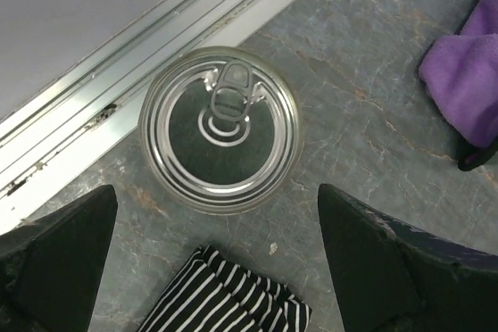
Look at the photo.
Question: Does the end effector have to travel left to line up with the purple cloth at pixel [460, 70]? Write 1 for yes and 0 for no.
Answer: 0

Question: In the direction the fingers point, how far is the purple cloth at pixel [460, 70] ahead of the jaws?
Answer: 16 cm along the approach axis.

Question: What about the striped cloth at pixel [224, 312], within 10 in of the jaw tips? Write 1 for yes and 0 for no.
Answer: 1

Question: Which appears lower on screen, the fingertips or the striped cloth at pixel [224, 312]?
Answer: The striped cloth at pixel [224, 312] is lower in the image.

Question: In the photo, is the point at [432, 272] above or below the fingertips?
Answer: The point at [432, 272] appears below the fingertips in the photo.

